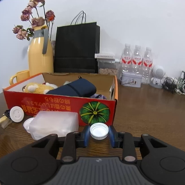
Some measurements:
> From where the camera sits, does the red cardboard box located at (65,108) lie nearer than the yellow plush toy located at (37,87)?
yes
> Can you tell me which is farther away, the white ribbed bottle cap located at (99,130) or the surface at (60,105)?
the surface at (60,105)
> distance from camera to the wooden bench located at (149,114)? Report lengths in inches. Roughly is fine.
11 in
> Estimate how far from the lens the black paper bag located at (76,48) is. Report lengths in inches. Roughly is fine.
21 in
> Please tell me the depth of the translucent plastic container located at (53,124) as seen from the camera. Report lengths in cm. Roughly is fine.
16 cm
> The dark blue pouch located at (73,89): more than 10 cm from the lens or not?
yes
